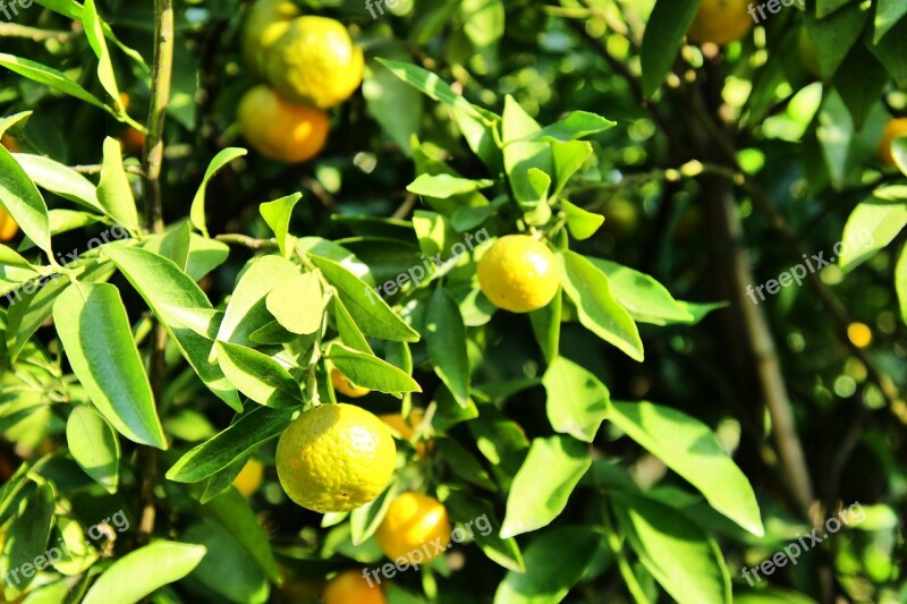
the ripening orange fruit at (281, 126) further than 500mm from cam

Yep

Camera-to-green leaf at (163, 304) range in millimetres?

About 568mm

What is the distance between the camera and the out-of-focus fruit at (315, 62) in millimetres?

About 756mm

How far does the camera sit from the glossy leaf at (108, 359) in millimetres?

About 571mm

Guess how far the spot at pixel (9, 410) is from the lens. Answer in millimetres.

About 680mm

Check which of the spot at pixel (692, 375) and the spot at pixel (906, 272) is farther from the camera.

The spot at pixel (692, 375)

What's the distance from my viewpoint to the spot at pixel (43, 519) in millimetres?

About 657mm

